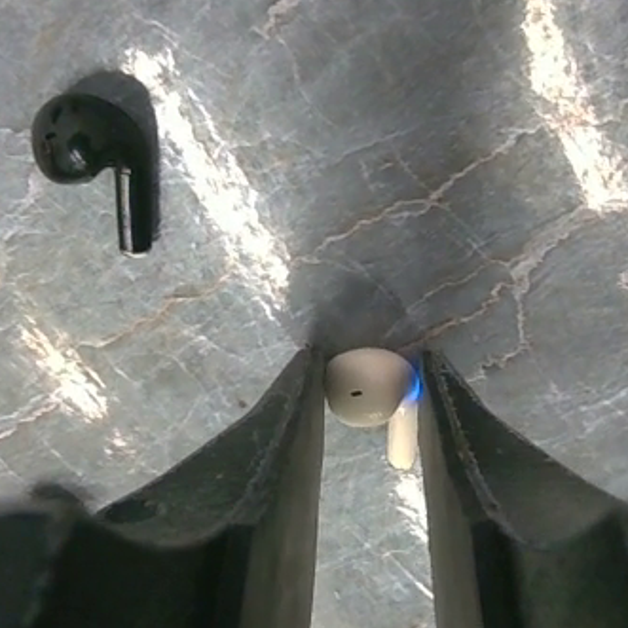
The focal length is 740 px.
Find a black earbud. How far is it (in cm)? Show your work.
Pixel: (84, 135)
Edge pixels: (47, 102), (157, 212)
Size in pixels = √((157 − 47)² + (212 − 102)²) = 156 px
Real size ≈ 2.7 cm
Distance = focal length × real size / size in pixels = 740 × 2.7 / 156 = 12.8 cm
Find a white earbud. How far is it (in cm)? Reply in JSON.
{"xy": [370, 382], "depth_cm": 15.0}
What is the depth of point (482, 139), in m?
0.130
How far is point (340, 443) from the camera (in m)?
0.161
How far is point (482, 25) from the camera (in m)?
0.121
